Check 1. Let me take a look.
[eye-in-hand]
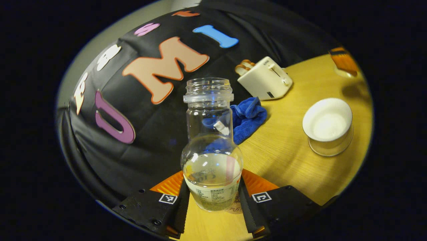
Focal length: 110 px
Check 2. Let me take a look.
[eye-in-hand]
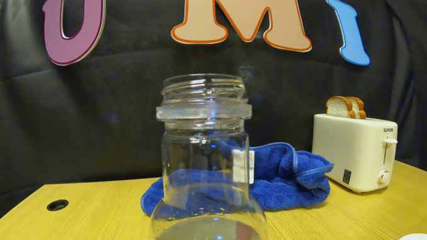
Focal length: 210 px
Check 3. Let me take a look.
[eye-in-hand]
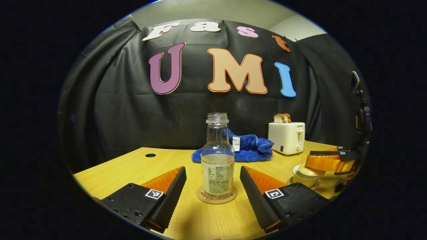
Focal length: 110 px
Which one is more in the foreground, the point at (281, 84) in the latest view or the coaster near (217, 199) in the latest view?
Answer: the coaster near (217, 199) in the latest view
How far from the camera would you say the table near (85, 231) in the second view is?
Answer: 227mm
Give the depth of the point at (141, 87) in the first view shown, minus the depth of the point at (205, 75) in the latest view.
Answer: -115mm
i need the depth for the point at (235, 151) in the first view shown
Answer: 90mm
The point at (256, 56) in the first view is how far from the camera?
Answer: 478mm
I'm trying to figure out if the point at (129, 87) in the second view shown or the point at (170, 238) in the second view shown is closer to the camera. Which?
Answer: the point at (170, 238) in the second view shown
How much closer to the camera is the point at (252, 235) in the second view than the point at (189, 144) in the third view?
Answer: 472mm
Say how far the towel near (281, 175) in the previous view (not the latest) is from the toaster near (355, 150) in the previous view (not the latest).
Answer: 162mm
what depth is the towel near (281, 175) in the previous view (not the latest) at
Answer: 337mm
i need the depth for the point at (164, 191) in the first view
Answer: 74mm
